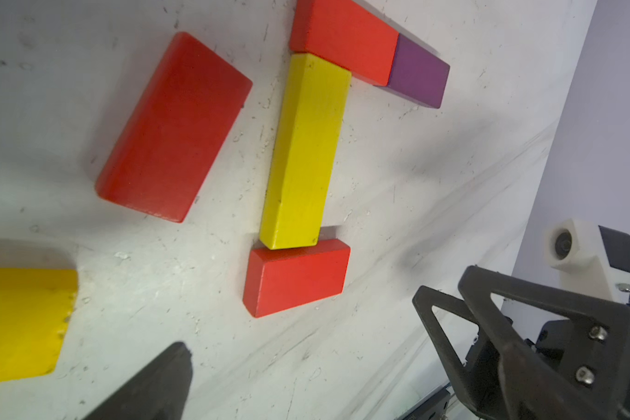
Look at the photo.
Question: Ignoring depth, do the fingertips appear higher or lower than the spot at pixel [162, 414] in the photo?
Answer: Higher

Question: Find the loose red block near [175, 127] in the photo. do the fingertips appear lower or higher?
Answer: Lower

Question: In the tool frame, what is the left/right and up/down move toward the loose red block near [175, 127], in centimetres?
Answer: 6.2 cm left; 5.5 cm up

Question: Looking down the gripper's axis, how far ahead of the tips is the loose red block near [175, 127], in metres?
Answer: Around 0.046 m

